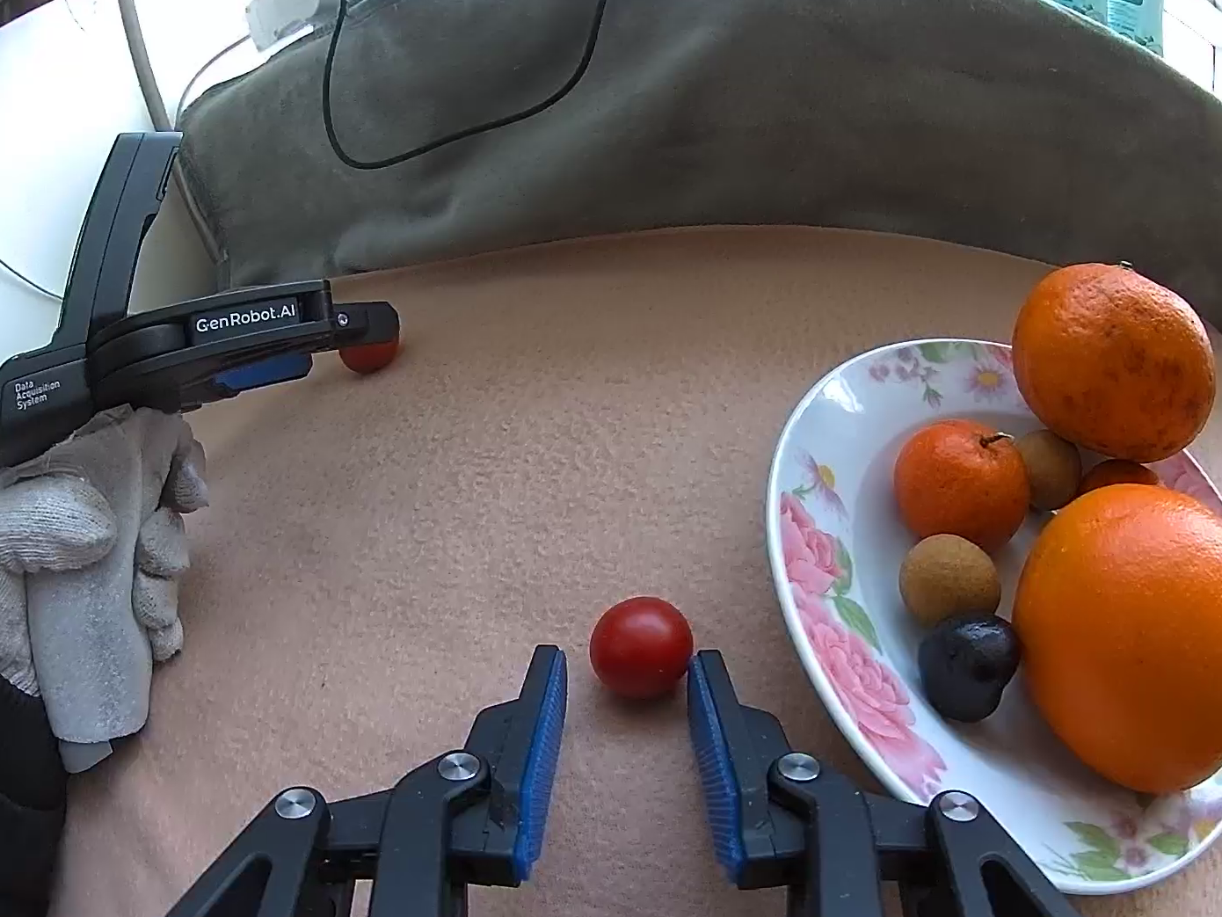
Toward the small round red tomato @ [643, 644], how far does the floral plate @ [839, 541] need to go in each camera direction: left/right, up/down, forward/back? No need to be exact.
Left 0.05 m, down 0.02 m and back 0.01 m
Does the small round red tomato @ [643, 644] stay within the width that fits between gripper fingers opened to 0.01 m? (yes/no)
No
